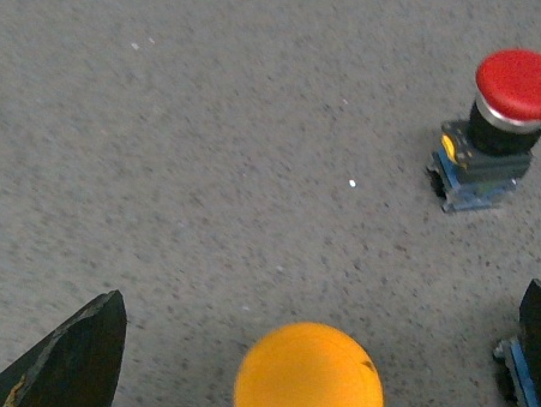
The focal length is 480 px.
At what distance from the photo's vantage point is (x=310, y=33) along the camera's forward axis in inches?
13.02

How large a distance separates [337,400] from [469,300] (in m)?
0.123

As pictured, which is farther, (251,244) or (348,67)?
(348,67)

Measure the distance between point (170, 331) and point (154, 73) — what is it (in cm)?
17.1

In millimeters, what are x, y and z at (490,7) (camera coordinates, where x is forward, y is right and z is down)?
(351, 163, -145)

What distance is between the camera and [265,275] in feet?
0.731

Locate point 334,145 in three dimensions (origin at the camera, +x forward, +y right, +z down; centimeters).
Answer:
(27.0, 3.6, -3.2)

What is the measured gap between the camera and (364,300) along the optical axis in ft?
0.710

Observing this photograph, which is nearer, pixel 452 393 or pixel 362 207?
pixel 452 393

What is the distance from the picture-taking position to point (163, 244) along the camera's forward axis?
0.232 metres

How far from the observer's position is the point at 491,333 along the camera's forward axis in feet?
0.685

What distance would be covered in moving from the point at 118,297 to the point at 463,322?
0.167 metres

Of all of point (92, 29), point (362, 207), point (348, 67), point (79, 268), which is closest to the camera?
point (79, 268)

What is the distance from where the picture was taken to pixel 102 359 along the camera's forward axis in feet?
0.289

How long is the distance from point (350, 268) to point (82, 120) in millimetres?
176

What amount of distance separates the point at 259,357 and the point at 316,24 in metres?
0.270

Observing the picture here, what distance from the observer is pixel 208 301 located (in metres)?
0.215

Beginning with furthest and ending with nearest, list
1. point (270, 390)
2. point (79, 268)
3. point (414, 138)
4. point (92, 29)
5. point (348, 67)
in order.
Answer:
point (92, 29) → point (348, 67) → point (414, 138) → point (79, 268) → point (270, 390)

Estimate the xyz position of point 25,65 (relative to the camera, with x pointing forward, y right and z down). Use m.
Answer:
(0.307, -0.158, -0.089)

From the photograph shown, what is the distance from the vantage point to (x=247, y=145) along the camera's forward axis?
0.269 m

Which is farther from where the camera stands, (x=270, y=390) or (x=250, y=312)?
(x=250, y=312)

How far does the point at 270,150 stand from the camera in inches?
10.51

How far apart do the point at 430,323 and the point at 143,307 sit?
12.7 centimetres
